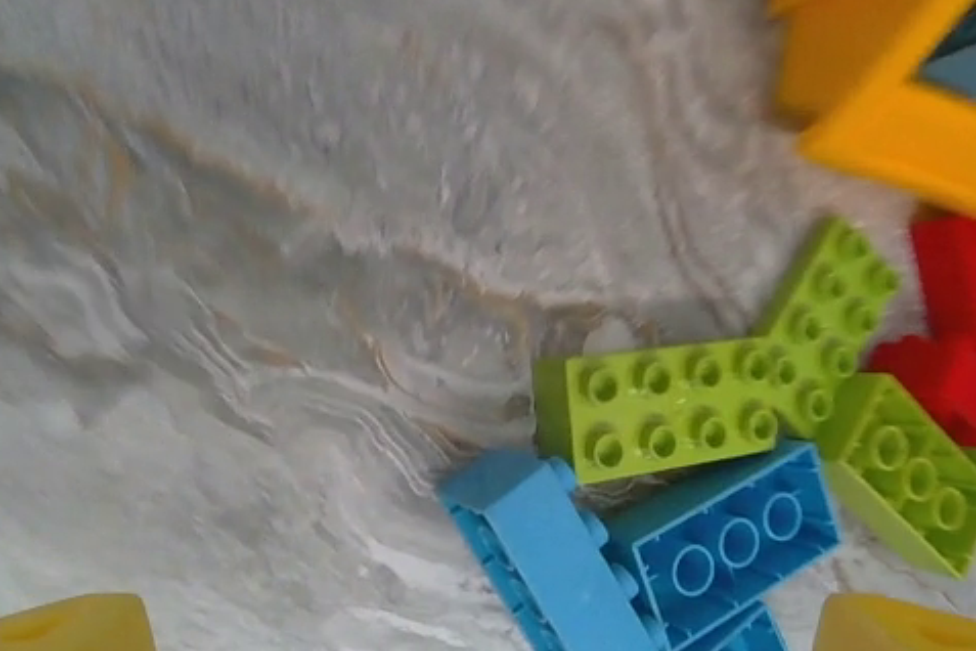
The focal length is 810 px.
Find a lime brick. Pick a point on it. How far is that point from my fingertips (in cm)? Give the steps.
Where the fingertips would meet: pixel (481, 639), depth ≈ 9.3 cm
Lime brick: pixel (639, 412), depth ≈ 20.5 cm
Forward = object depth - fingertip depth = 20.5 - 9.3 = 11.2 cm
Right of the fingertips ≈ 4.2 cm
Down from the fingertips ≈ -1.6 cm
Distance = √(forward² + right² + down²) = √(11.2² + 4.2² + (-1.6)²) = 12.1 cm
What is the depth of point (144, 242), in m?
0.180
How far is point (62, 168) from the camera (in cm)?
17.4
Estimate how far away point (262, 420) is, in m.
0.189
